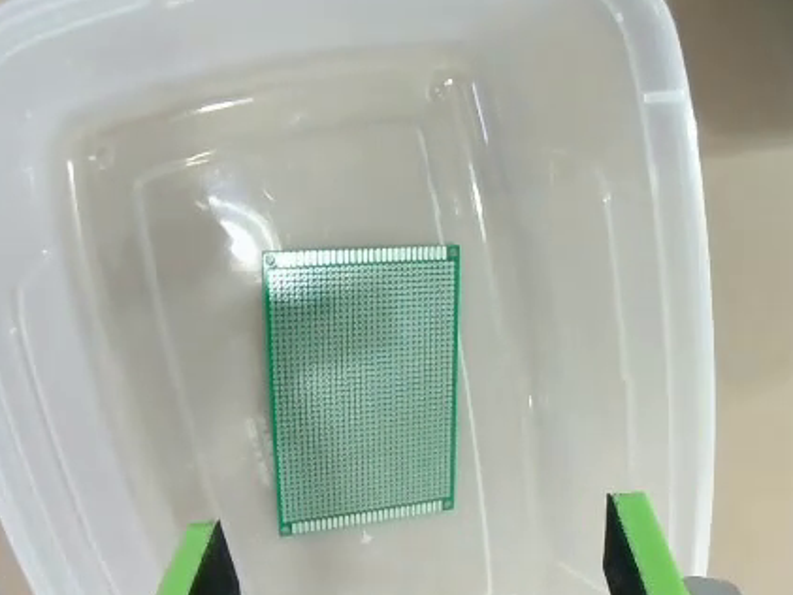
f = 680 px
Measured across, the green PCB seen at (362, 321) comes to 7.9cm.
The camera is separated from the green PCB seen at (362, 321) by 27.0cm.
